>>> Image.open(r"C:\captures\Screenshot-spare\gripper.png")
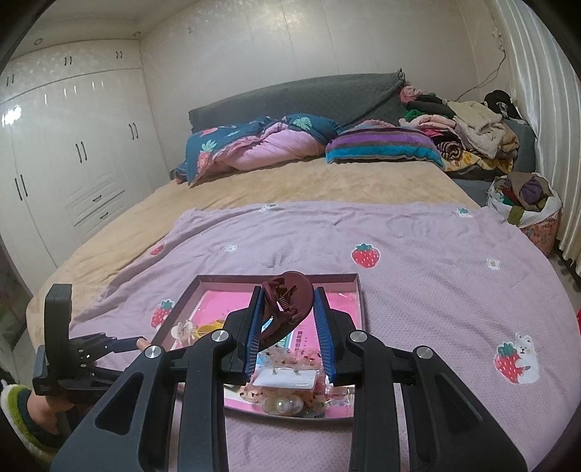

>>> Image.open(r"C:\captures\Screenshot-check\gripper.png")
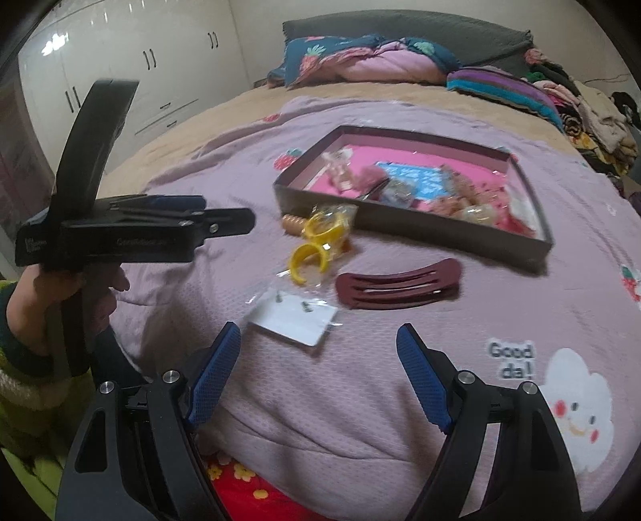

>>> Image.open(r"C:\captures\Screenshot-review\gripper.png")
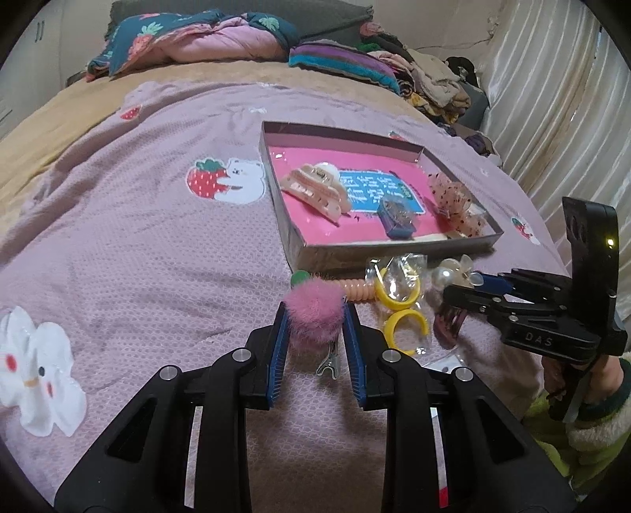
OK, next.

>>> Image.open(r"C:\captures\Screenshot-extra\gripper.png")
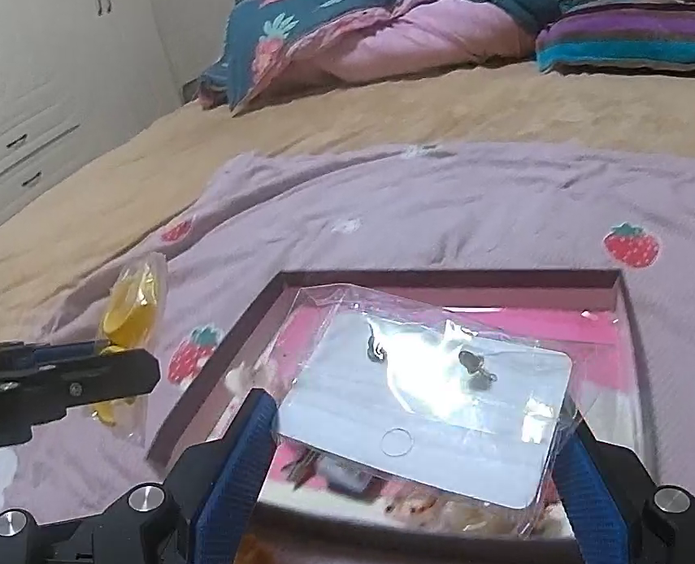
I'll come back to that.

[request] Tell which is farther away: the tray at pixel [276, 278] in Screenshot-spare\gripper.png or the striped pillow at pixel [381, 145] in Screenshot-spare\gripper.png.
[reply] The striped pillow
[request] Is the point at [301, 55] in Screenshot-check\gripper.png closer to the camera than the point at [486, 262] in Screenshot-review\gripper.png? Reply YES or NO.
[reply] NO
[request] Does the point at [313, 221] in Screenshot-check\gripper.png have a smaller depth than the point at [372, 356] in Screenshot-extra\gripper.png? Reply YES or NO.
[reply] NO
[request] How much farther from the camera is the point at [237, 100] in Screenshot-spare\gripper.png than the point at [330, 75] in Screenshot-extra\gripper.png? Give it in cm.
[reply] 51.5 cm
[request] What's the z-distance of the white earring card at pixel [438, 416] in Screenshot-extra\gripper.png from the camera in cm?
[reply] About 10.5 cm
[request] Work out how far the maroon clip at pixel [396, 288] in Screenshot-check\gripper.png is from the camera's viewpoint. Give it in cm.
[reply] About 19.3 cm
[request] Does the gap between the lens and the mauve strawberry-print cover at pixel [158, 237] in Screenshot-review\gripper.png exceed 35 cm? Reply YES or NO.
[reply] NO
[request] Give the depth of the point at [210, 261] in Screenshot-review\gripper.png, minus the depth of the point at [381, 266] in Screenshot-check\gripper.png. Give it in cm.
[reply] -3.4 cm
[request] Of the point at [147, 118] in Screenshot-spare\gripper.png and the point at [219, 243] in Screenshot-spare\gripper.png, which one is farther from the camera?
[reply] The point at [147, 118] in Screenshot-spare\gripper.png
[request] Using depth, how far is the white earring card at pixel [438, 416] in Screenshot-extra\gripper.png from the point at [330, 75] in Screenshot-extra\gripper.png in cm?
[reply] About 139.7 cm
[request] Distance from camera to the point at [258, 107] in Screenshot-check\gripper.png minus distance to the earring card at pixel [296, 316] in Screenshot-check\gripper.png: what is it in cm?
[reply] About 69.5 cm
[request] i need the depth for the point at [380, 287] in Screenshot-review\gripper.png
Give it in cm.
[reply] About 17.7 cm
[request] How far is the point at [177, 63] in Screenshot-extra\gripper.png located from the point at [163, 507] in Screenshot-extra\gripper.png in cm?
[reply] About 317.5 cm
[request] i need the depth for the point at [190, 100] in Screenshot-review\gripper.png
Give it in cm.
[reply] About 37.5 cm
